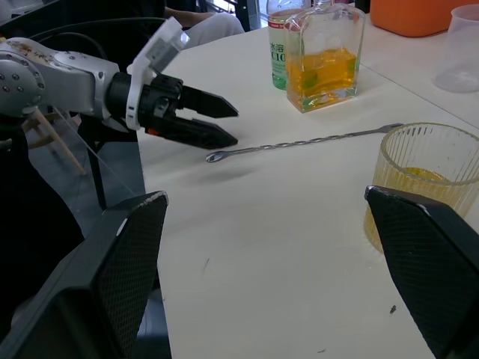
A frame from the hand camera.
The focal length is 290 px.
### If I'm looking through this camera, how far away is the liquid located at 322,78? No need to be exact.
398 millimetres

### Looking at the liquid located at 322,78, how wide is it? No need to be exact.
94 millimetres

